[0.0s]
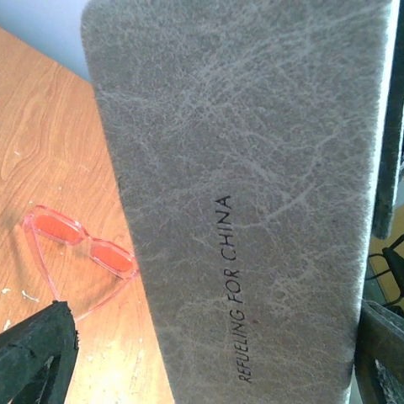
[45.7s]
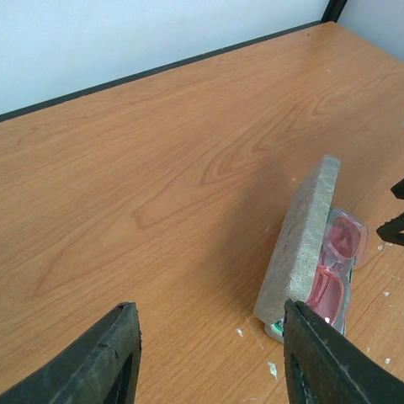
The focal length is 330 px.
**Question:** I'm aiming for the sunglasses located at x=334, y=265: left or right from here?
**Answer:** Right

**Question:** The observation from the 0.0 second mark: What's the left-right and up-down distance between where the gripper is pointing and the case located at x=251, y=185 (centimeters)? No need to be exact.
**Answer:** Right: 1 centimetre and up: 4 centimetres

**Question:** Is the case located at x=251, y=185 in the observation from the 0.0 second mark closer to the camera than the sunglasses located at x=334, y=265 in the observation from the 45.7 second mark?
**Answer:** Yes

